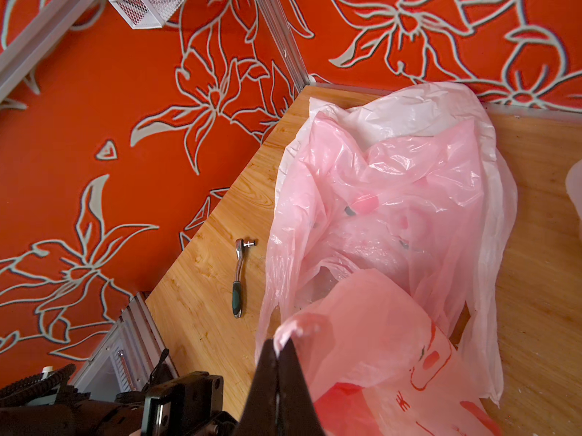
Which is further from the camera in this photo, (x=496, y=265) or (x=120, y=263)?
(x=120, y=263)

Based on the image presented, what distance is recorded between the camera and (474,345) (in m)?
0.307

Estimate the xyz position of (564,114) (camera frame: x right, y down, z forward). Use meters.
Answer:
(0.428, -0.152, 0.402)

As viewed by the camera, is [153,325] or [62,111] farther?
[153,325]

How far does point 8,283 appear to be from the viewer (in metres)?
0.443

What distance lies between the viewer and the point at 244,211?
599 mm

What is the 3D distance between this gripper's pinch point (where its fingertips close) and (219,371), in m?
0.434

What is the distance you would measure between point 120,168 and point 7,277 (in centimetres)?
27.6

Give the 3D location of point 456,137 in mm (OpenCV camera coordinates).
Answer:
(246, -112, 374)

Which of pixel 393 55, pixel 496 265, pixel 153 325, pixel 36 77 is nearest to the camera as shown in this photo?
pixel 496 265

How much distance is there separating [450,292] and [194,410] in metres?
0.318

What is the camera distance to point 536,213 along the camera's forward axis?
1.170 feet

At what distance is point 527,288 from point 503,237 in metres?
0.064

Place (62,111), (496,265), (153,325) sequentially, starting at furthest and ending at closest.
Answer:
(153,325) > (62,111) > (496,265)

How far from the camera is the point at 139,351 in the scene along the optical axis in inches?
21.77

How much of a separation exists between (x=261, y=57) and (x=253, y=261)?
0.497m

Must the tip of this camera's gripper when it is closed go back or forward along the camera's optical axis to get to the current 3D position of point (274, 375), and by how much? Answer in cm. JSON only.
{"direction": "back", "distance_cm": 2.1}

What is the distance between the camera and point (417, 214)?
39.3 centimetres

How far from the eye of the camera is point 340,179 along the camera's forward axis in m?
0.445

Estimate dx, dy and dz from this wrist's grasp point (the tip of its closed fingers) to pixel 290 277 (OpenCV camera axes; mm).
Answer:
(3, 38, 295)

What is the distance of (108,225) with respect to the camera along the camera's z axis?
0.529 meters

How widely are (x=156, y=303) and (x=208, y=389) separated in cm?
48.1

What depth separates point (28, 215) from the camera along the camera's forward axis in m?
0.426

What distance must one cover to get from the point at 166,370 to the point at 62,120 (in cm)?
48.1

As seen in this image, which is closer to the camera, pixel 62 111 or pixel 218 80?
pixel 62 111

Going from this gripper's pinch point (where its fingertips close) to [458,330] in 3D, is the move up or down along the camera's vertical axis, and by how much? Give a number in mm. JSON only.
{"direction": "down", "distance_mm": 90}

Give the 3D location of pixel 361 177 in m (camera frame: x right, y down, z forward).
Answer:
(0.124, -0.068, 0.443)
